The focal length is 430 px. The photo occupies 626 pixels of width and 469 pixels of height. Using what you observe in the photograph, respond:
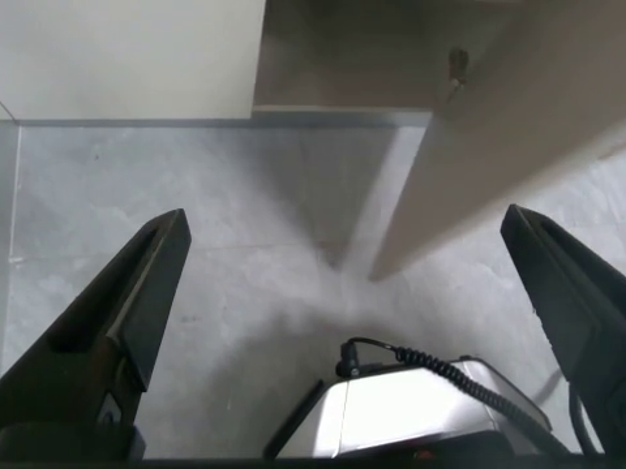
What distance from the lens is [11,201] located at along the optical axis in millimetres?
740

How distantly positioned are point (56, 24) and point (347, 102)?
0.480 m

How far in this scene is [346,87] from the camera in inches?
32.48

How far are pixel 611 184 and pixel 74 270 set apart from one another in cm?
125.8

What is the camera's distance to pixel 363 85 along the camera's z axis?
2.752 ft

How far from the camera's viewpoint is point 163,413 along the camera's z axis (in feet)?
2.368

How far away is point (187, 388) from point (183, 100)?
1.635 feet

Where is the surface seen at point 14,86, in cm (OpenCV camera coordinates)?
(-43.7, -21.7, 61.7)

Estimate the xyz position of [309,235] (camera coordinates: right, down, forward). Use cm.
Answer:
(-0.9, 0.1, 86.8)

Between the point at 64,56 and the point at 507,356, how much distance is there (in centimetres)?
96.7

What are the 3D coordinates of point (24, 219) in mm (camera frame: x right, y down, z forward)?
(-516, -27, 749)

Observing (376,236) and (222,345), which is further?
(376,236)

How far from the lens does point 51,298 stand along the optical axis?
73.1 cm

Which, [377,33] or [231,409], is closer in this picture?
[231,409]

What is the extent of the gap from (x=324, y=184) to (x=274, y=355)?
1.197 feet

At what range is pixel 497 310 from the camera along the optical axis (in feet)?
3.009

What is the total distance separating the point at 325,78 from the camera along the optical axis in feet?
2.694

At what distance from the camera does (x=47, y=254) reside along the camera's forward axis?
29.33 inches

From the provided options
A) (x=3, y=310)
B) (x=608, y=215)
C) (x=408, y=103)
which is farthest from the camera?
(x=608, y=215)

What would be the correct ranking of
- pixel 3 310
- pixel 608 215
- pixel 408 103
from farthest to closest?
pixel 608 215 → pixel 408 103 → pixel 3 310

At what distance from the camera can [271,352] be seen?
2.586 feet

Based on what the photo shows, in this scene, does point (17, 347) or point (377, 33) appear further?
point (377, 33)

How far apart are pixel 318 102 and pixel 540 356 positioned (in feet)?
2.373
